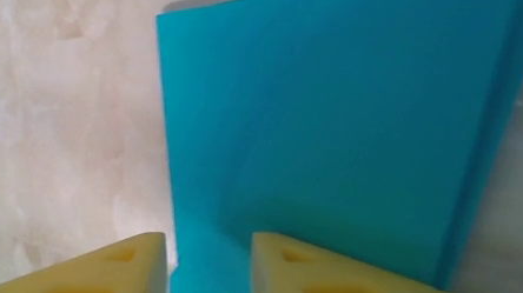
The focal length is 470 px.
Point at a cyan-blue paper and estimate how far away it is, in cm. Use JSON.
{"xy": [331, 108], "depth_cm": 8.4}
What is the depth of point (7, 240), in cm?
16.0
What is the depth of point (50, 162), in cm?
14.1
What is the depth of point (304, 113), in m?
0.09
